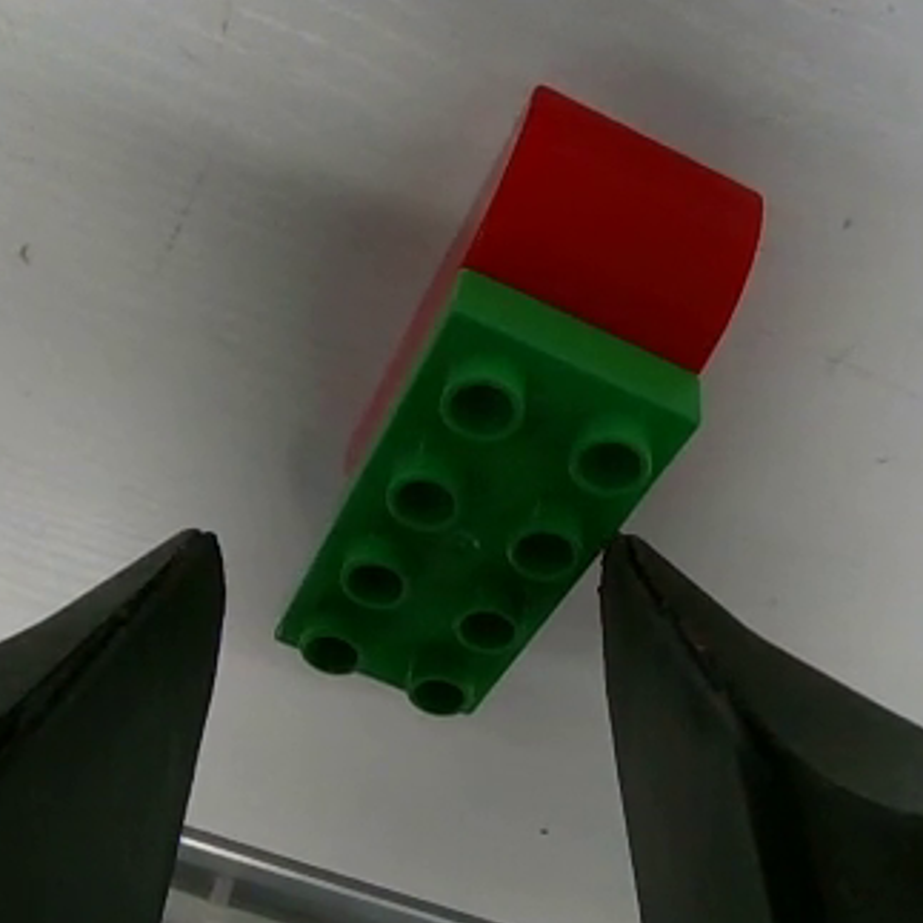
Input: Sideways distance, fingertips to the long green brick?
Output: Right by 1.5 centimetres
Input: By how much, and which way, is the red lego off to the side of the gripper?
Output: Right by 2.3 centimetres
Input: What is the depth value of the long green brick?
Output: 13.0 centimetres
